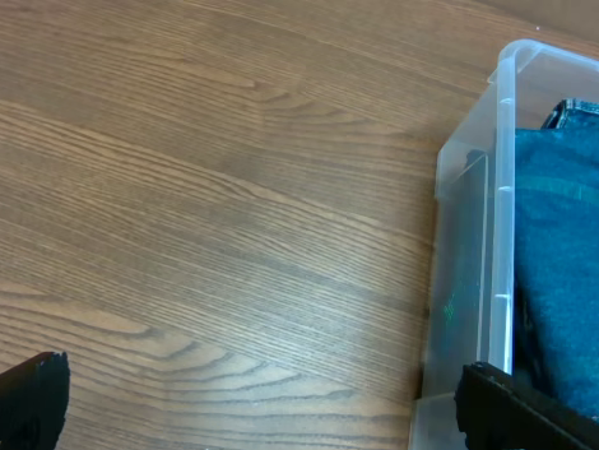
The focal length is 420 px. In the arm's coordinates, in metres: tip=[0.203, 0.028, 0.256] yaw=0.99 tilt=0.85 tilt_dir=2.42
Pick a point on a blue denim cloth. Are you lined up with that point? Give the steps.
Blue denim cloth: at (594, 159)
Where the gripper would land if it went straight down: (213, 389)
Error right in the picture ≈ 0.290 m
Error up in the picture ≈ 0.172 m
Picture right, in the arm's axes = (cos(yaw), sin(yaw)) = (cos(0.99), sin(0.99)) = (0.549, 0.836)
Picture up, in the arm's axes = (-sin(yaw), cos(yaw)) = (-0.836, 0.549)
Move = error right * picture right + error up * picture up = 0.290 * (0.549, 0.836) + 0.172 * (-0.836, 0.549) = (0.015, 0.337) m
New position = tip + move = (0.203, 0.028) + (0.015, 0.337) = (0.218, 0.365) m
Distance to move = sqrt(0.015^2 + 0.337^2) = 0.337 m
Lined up (within 0.02 m)? 0.337 >= 0.02, so no
